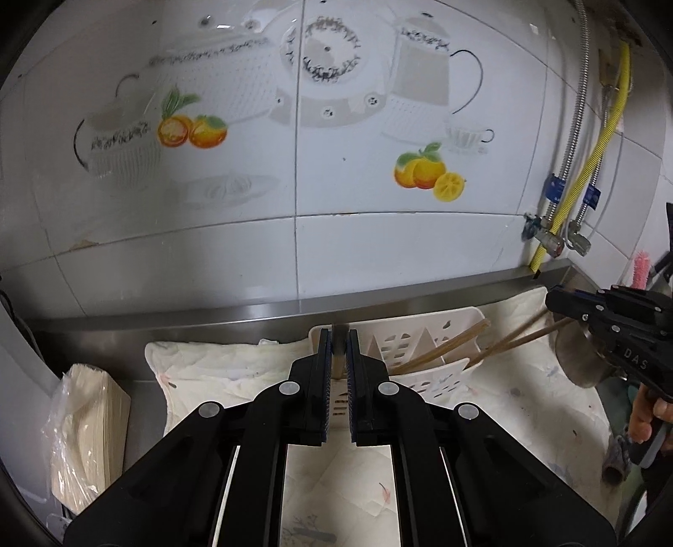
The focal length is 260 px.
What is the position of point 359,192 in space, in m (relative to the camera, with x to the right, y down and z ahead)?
(0.021, -0.080, 0.252)

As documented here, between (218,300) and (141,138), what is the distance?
7.92 inches

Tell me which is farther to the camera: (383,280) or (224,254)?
(383,280)

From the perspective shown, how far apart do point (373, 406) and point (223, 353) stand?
248 mm

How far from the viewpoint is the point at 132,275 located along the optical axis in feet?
0.757

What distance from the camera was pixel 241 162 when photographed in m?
0.202

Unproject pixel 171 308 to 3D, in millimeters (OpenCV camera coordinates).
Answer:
(-208, 45, 272)

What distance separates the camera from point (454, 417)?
0.199 ft

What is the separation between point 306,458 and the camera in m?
0.248

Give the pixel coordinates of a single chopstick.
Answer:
(339, 337)

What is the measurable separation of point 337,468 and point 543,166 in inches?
20.08

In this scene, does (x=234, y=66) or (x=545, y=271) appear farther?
(x=545, y=271)

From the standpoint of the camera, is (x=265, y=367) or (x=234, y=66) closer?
(x=234, y=66)

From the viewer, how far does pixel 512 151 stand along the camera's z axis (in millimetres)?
258

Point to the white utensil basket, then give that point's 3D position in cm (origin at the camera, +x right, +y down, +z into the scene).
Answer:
(425,375), at (7.7, 9.1, 20.8)

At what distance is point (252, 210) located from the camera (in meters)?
0.234

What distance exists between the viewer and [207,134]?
0.178 metres

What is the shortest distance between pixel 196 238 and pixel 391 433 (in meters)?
0.246

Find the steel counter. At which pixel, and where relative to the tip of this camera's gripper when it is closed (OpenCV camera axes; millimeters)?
(219, 333), offset (-139, 36, 144)

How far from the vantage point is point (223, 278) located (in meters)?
0.270
